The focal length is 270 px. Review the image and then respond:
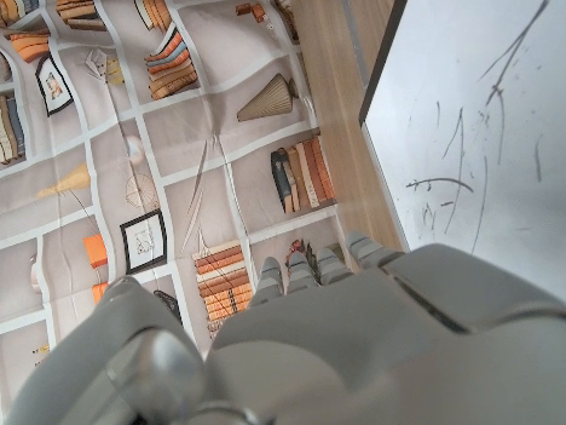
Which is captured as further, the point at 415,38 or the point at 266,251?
the point at 266,251

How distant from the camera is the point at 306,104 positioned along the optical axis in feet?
1.851

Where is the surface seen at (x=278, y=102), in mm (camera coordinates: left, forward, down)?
(13, 562, -208)

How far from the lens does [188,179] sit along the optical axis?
562 millimetres

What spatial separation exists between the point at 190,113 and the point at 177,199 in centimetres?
17.3

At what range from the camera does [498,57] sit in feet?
0.412

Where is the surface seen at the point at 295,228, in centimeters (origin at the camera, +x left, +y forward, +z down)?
(-2.2, 54.8, 3.0)

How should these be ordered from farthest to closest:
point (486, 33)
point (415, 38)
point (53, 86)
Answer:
point (53, 86), point (415, 38), point (486, 33)

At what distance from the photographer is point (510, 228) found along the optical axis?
138mm

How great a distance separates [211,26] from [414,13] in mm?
544

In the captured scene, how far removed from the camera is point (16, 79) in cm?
60.6

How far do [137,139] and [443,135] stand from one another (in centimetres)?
56.8

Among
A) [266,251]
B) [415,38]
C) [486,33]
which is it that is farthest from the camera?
[266,251]

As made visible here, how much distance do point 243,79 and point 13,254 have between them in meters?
0.632

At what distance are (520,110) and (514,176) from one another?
0.025 metres

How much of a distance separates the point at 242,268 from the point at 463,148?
1.452ft

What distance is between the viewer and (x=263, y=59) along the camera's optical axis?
0.571 m

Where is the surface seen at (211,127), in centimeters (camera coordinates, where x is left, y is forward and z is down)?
(15.9, 57.3, -16.8)

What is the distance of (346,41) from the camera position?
0.324m

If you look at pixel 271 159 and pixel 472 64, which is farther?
pixel 271 159

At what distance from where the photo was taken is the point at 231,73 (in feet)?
1.932

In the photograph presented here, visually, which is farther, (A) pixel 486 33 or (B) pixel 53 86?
(B) pixel 53 86

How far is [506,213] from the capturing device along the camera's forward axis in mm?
138
